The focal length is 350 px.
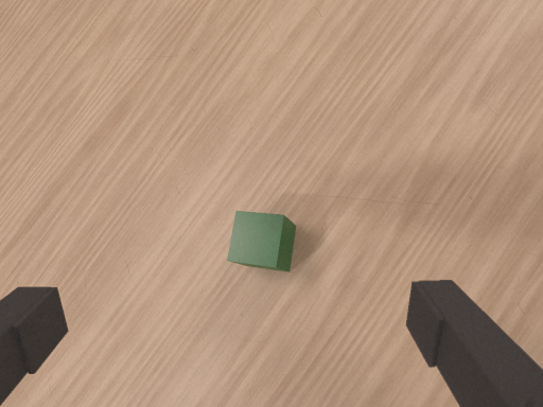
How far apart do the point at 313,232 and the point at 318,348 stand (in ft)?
0.172

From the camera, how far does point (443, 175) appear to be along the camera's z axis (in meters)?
0.160

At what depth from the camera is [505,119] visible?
159 mm

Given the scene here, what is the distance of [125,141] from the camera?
0.224 meters

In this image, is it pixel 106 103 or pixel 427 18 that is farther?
pixel 106 103

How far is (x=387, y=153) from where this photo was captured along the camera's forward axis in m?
0.171

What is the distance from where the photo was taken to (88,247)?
210 mm

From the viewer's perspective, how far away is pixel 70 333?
198 mm

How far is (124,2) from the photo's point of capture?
0.260 m

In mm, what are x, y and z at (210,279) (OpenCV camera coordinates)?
(-31, 39, 181)

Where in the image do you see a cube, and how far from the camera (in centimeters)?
(262, 241), 15.4 centimeters

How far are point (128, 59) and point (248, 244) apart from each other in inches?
6.73

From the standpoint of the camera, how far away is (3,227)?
0.774 feet

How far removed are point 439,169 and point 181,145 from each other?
0.140 m

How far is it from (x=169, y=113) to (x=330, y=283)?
0.141m

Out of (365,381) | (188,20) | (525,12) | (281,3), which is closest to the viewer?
(365,381)

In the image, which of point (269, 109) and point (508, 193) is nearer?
point (508, 193)

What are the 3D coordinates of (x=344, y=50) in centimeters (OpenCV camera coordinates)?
(4.0, -8.4, 19.3)
